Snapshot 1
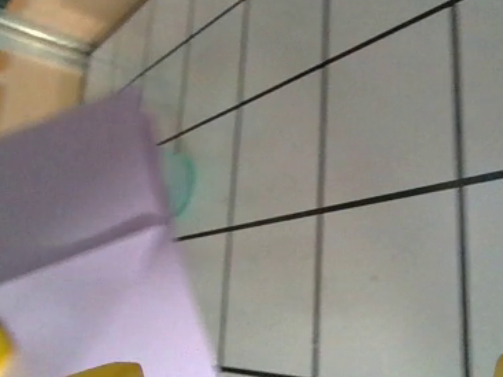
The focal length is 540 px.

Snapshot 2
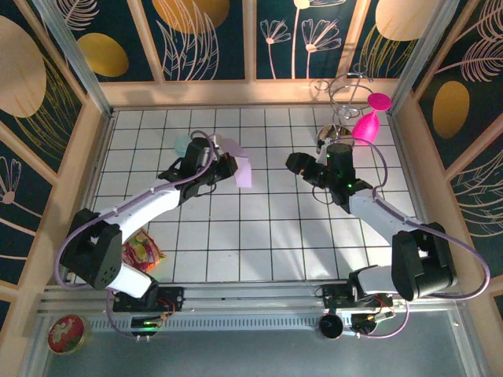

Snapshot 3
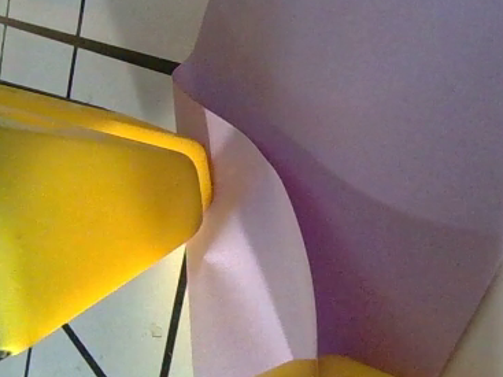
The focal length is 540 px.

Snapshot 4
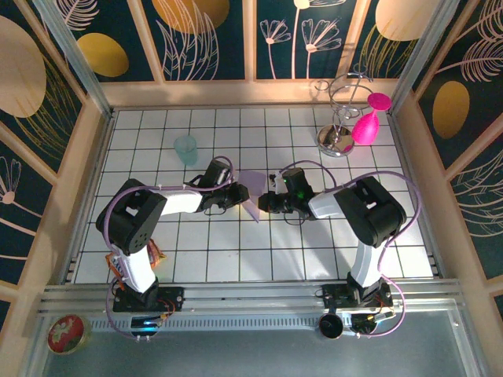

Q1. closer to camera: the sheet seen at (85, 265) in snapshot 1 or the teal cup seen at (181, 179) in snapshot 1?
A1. The sheet.

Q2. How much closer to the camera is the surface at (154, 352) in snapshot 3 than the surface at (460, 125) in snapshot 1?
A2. 0.106 m.

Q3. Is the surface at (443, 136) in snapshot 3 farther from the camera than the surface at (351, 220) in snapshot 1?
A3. No.

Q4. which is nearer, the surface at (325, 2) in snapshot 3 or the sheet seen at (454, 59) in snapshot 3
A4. The sheet seen at (454, 59) in snapshot 3.

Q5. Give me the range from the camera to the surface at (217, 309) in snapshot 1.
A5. Roughly 0.402 m.

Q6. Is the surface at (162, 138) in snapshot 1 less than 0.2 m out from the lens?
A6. No.

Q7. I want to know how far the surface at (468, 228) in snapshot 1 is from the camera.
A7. Roughly 0.244 m.

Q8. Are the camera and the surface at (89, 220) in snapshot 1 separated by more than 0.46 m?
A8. No.

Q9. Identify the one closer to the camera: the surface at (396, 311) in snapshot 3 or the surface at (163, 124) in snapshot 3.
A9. The surface at (396, 311) in snapshot 3.

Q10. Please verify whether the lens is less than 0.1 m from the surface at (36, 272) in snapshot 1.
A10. No.

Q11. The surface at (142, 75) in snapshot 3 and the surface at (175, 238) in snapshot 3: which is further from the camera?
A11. The surface at (142, 75) in snapshot 3.

